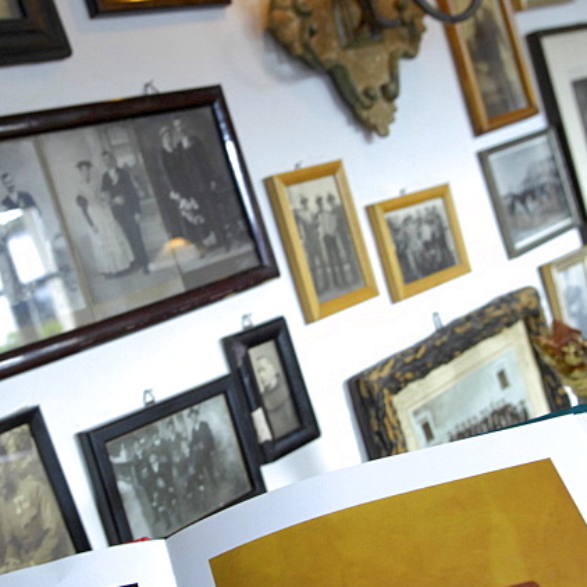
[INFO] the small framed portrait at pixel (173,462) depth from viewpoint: 150.4 cm
